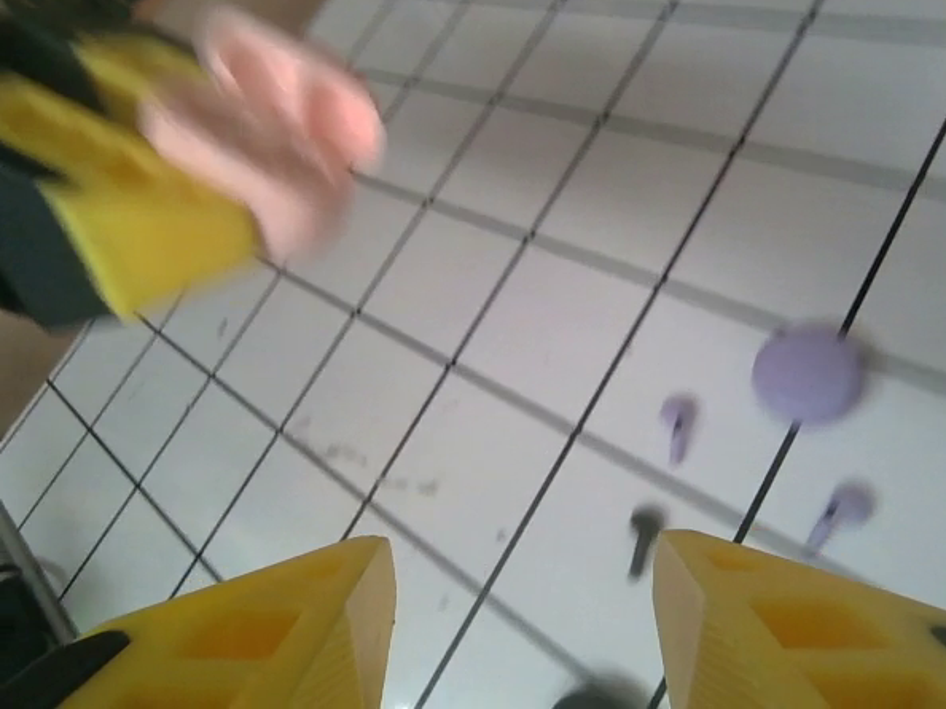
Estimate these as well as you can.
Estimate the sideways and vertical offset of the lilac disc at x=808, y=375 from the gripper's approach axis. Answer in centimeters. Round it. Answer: right: 14 cm, down: 8 cm
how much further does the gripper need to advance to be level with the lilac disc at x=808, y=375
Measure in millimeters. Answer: 186 mm
